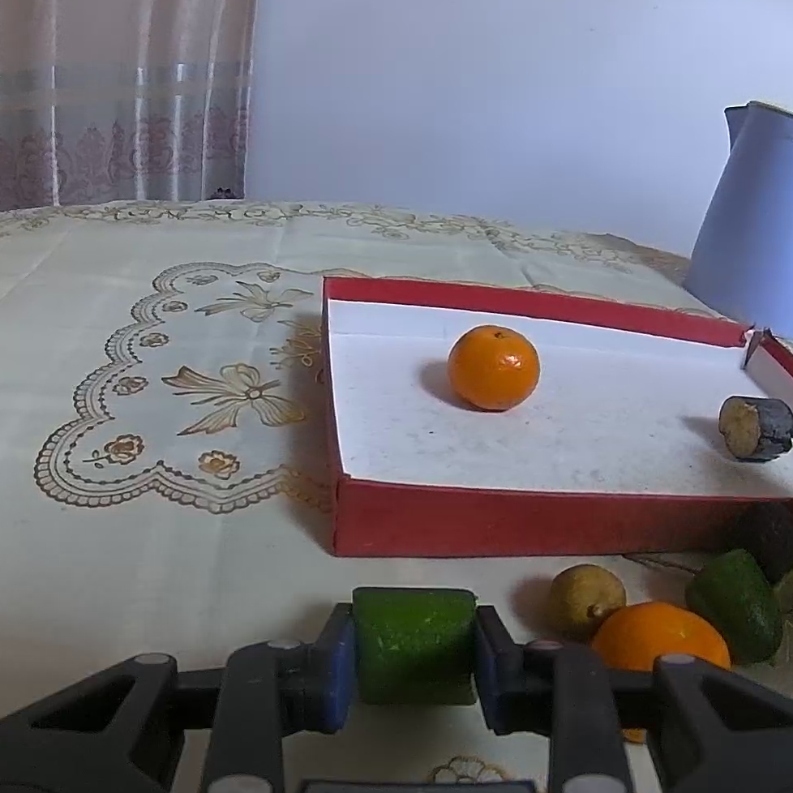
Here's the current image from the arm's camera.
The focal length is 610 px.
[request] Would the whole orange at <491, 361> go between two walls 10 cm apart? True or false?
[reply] True
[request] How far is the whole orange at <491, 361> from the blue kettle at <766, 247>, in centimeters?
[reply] Roughly 40.7 cm in a straight line.
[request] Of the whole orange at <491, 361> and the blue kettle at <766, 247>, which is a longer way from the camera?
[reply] The blue kettle, I'd say.
